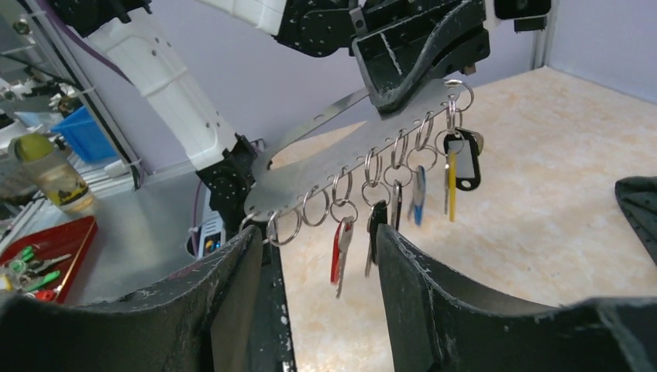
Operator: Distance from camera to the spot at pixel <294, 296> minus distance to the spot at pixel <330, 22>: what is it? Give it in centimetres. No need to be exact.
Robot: 12
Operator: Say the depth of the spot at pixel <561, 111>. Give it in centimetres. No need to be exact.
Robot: 64
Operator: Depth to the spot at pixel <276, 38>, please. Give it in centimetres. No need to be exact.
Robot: 34
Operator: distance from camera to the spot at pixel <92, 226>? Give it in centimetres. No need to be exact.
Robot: 63
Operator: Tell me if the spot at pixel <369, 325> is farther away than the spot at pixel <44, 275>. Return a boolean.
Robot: False
